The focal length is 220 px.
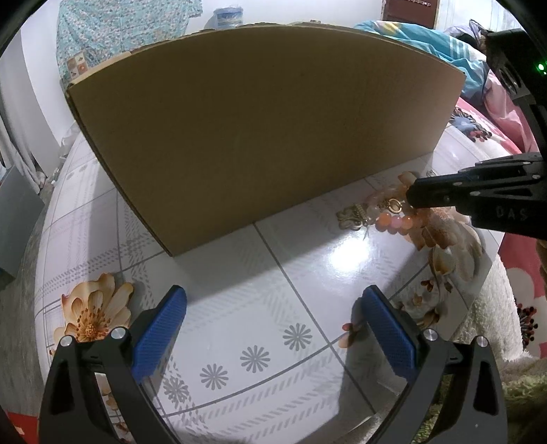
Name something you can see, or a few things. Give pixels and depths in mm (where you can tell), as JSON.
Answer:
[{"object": "bracelet", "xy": [393, 220]}, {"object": "tabletop", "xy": [306, 274], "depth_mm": 121}, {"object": "box", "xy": [254, 134], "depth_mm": 84}, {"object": "green rug", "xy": [527, 396]}]

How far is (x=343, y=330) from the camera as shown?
0.10 metres

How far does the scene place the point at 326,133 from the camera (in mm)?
104

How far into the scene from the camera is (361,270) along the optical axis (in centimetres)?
12.1

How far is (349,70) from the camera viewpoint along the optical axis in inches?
2.95

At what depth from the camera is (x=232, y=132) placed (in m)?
0.08

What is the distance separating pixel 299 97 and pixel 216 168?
47mm

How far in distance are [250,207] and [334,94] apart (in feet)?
0.25

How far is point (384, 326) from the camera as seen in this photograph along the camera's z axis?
0.253 feet

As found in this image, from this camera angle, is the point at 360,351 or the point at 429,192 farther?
the point at 429,192

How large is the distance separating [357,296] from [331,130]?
93mm

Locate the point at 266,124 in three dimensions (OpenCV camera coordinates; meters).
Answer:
(-0.003, -0.041, 0.083)

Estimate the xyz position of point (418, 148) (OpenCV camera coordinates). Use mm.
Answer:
(148, -77, 174)

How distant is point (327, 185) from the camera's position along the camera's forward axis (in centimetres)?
14.8

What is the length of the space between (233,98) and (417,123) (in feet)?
0.51

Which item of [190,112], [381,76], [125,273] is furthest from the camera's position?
[125,273]

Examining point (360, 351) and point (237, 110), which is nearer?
point (237, 110)

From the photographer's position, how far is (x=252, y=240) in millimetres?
134
